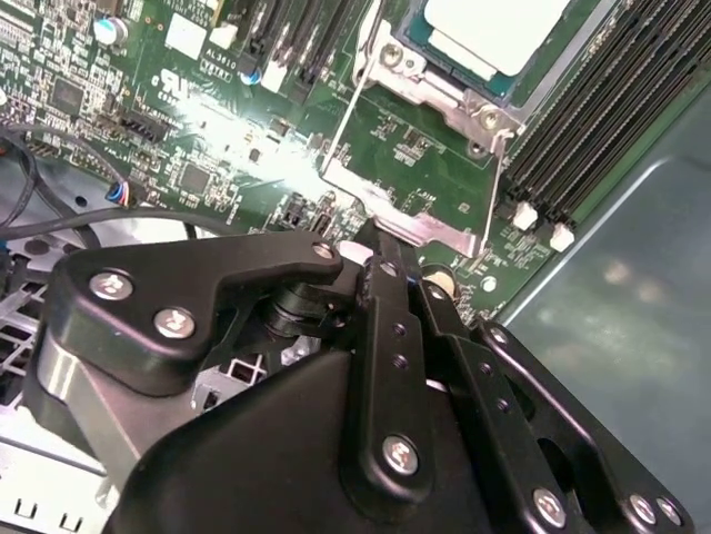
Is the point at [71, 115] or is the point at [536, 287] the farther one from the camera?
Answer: The point at [536, 287].
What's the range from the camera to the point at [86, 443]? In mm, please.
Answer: 74mm.
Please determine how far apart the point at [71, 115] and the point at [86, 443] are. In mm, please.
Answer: 164mm.
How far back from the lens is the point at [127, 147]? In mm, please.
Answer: 193mm.
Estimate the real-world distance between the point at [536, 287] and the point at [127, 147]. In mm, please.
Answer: 202mm.
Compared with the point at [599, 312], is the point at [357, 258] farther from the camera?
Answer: No.
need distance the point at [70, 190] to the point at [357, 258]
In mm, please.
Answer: 169mm.
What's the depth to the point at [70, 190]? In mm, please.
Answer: 217mm.
